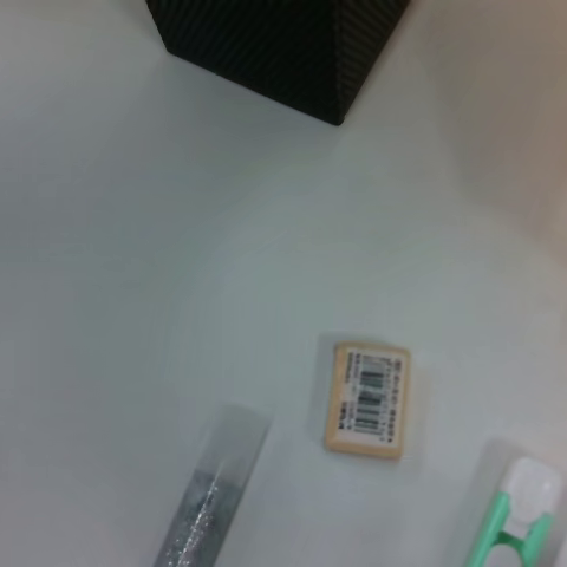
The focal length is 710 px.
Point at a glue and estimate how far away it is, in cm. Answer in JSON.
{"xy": [208, 508], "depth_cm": 21.1}
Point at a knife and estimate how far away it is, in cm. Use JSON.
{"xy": [515, 520], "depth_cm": 19.4}
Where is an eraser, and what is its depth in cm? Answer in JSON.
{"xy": [367, 398], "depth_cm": 20.6}
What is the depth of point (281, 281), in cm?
23.2
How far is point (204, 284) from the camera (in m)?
0.234
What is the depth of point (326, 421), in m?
0.217
